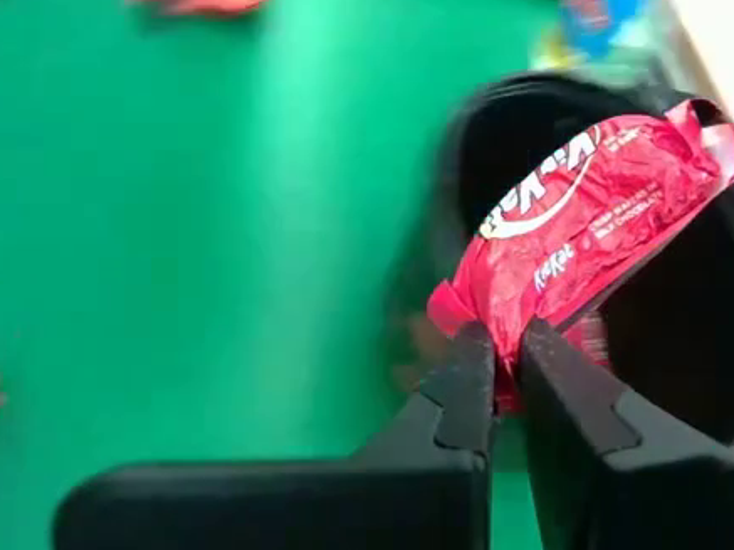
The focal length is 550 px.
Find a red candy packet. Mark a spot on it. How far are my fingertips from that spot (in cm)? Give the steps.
Where the fingertips would meet: at (497, 355), depth ~ 10.9 cm
Red candy packet: at (617, 190), depth ~ 11.4 cm
Forward = object depth - fingertip depth = 11.4 - 10.9 = 0.5 cm
Right of the fingertips ~ 2.5 cm
Down from the fingertips ~ -3.3 cm
Distance = sqrt(forward**2 + right**2 + down**2) = sqrt(0.5**2 + 2.5**2 + (-3.3)**2) = 4.2 cm
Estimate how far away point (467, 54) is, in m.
0.45
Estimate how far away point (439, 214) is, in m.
0.18
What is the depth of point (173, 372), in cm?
25.9
